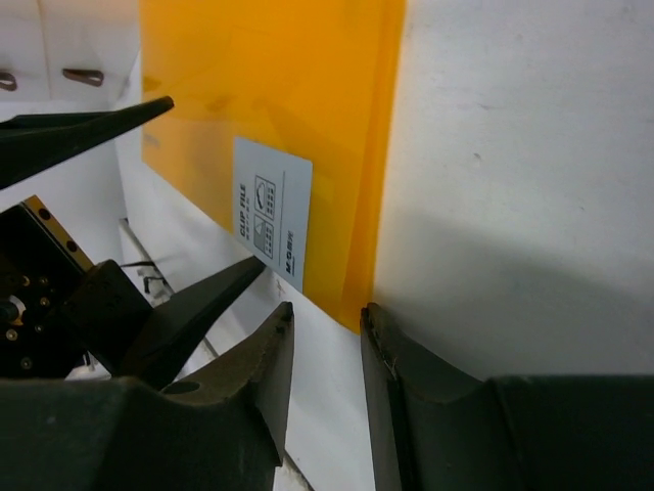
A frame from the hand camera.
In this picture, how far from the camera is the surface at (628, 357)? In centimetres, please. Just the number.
8.1
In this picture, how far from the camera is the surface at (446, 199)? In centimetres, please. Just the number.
11.3
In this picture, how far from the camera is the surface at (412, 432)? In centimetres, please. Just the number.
7.0
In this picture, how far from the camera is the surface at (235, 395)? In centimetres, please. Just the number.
6.8
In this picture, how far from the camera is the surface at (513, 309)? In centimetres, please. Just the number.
10.1
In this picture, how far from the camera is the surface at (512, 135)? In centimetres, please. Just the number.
9.3
